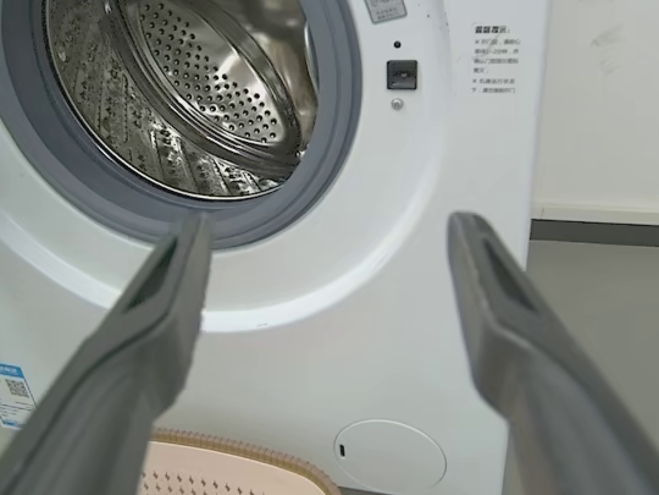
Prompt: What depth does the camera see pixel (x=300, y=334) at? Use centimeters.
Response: In this image, the depth of pixel (x=300, y=334) is roughly 57.5 centimeters.

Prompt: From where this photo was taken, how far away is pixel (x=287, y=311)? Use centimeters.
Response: The distance between the lens and pixel (x=287, y=311) is 57.0 centimeters.

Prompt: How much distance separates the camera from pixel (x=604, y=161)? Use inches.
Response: Along the camera's viewing axis, pixel (x=604, y=161) is 40.2 inches out.

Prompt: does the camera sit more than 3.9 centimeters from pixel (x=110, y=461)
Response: yep

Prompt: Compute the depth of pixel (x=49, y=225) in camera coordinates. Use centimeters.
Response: Pixel (x=49, y=225) has a depth from the camera of 59.7 centimeters.

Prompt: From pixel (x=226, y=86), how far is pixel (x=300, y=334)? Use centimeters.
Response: The distance of pixel (x=226, y=86) from pixel (x=300, y=334) is about 46.1 centimeters.

